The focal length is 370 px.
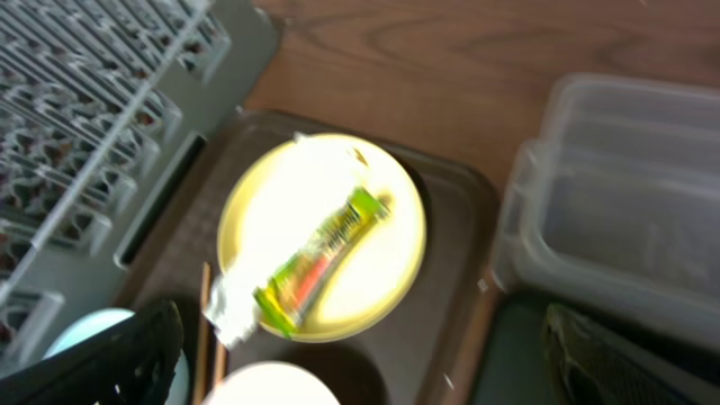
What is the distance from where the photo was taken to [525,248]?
211mm

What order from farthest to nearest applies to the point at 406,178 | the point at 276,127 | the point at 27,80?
the point at 27,80 > the point at 276,127 > the point at 406,178

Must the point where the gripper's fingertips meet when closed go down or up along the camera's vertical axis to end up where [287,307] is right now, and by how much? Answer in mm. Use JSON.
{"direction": "down", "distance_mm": 50}

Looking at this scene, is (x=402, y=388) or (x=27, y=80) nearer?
(x=402, y=388)

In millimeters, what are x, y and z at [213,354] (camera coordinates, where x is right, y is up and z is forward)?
(-125, -134, 315)

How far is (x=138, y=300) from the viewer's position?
0.348m

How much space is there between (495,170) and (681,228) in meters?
0.146

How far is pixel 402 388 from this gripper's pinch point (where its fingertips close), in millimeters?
218

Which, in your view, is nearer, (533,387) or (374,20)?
(533,387)

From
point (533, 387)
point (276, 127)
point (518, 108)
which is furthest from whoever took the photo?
point (276, 127)

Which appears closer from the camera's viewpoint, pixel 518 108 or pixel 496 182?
pixel 496 182

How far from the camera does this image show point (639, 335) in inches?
9.52

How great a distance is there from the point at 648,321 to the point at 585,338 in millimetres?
217

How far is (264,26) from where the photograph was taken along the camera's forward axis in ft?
1.374

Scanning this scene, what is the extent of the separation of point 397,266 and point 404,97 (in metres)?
0.181

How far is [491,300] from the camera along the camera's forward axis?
288mm

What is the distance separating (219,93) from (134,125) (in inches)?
3.92

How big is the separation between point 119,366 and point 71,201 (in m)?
0.276

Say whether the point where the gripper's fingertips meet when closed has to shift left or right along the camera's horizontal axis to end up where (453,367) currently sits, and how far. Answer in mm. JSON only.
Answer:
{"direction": "right", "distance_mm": 74}

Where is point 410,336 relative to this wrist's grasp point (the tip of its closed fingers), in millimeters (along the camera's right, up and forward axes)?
(43, -74, 198)

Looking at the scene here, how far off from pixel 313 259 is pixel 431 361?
4.85 inches

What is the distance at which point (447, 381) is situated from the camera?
27.2cm

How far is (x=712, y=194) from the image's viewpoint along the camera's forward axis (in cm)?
28.8

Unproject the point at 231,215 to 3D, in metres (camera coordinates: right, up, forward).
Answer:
(-0.118, -0.014, 0.342)

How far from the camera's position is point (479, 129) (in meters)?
0.352

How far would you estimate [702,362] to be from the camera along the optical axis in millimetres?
230

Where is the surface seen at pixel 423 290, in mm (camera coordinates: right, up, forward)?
(56, -75, 304)
